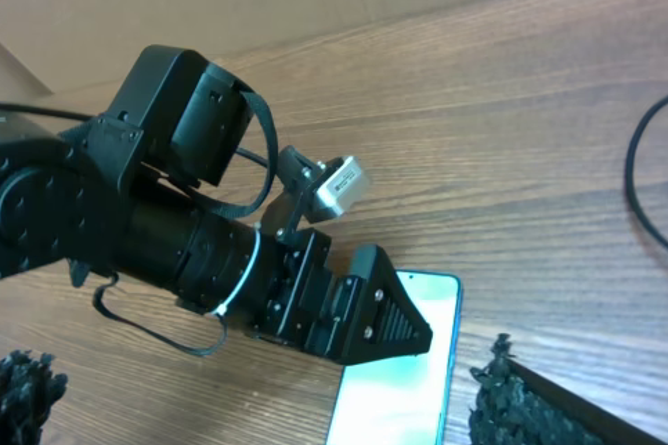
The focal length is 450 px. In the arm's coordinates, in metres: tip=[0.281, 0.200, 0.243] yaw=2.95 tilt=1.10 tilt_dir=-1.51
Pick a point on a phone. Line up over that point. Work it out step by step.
Phone: at (390, 408)
Going straight down, the gripper lands: below the picture
Error right in the picture ≈ -0.027 m
Error up in the picture ≈ 0.045 m
Picture right, in the arm's axes = (cos(yaw), sin(yaw)) = (cos(2.95), sin(2.95)) = (-0.982, 0.190)
Picture up, in the arm's axes = (-sin(yaw), cos(yaw)) = (-0.190, -0.982)
Move = error right × picture right + error up × picture up = -0.027 × (-0.982, 0.190) + 0.045 × (-0.190, -0.982) = (0.018, -0.049) m
New position = tip + move = (0.281, 0.200) + (0.018, -0.049) = (0.299, 0.151) m
Length of the move = √(0.018² + (-0.049)²) = 0.052 m
Already lined up (within 0.02 m)? 0.052 ≥ 0.02, so no
